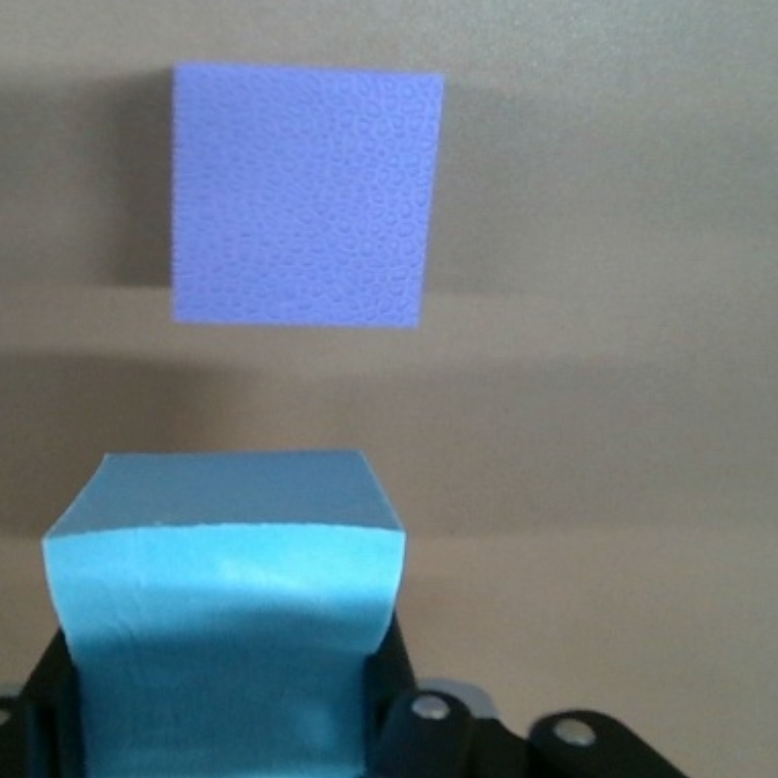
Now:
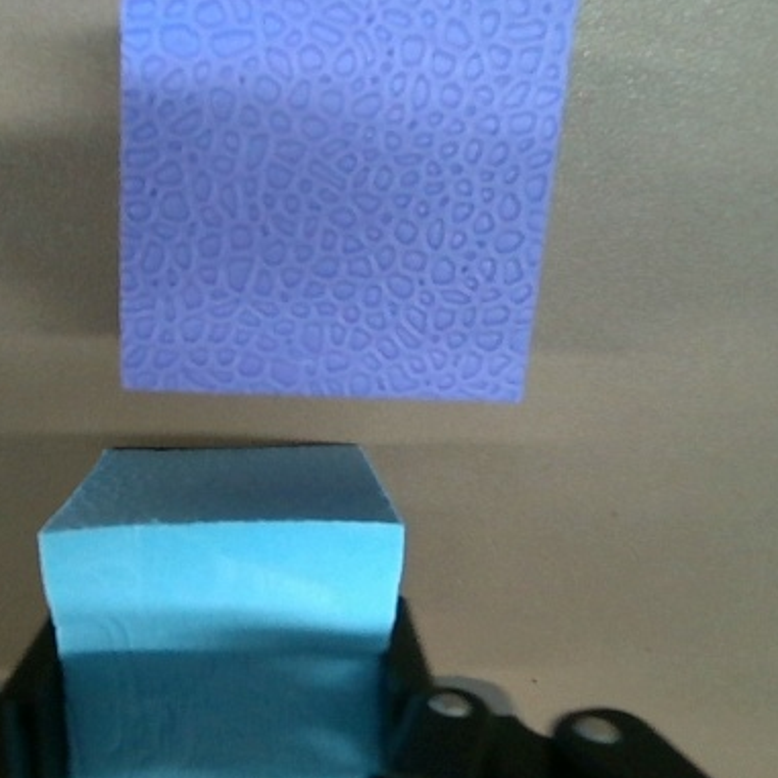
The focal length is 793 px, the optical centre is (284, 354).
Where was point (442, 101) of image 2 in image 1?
[364, 147]
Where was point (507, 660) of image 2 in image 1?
[432, 517]
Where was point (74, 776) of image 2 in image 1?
moved
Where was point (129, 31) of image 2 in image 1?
[178, 109]
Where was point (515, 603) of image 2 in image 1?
[437, 475]
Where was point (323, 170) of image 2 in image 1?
[294, 189]
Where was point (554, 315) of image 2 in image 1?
[461, 268]
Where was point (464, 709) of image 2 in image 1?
on the gripper
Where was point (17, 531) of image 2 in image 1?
[78, 427]
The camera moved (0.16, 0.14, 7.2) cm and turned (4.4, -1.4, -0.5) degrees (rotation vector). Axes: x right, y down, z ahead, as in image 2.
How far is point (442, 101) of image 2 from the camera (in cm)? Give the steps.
Same point in image 1: (364, 147)
Lens distortion: small
Corrected for the turn = (364, 147) rotated by (-4.4, 1.4, 0.5) degrees = (384, 211)
Shift in y = 211 − 101 = 110 px
Pixels from centre = 211 − 354 = -143 px
Depth = (focal length × move down − pixels from centre × move ahead) ÷ shift = (793 × 0.14 − (-143) × 7.2) ÷ 110 = (111.02 − (-1029.6)) ÷ 110 = 1140.62 ÷ 110 = 10.4 cm
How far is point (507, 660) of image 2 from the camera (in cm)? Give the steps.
Same point in image 1: (432, 517)
Lens distortion: small
Corrected for the turn = (432, 517) rotated by (-4.4, 1.4, 0.5) degrees = (453, 584)
Shift in y = 584 − 660 = -76 px
Pixels from centre = 584 − 354 = 230 px
Depth = (focal length × move down − pixels from centre × move ahead) ÷ shift = (793 × 0.14 − 230 × 7.2) ÷ (-76) = (111.02 − 1656) ÷ (-76) = -1544.98 ÷ (-76) = 20.3 cm
